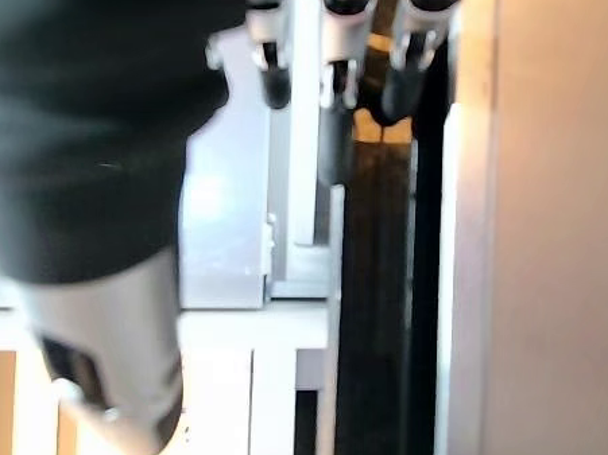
distance camera to the surface at column 262, row 168	50.0 centimeters
the surface at column 530, row 444 behind the surface at column 84, row 105 (depth)	9.4 centimeters
camera range to the surface at column 554, row 185	13.9 centimeters
the surface at column 538, row 32 camera range	13.4 centimeters
the surface at column 601, row 419 observed depth	14.9 centimeters
estimated depth of the surface at column 538, row 322	14.1 centimeters
distance between the surface at column 530, row 444 and the surface at column 84, row 105	16.0 centimeters
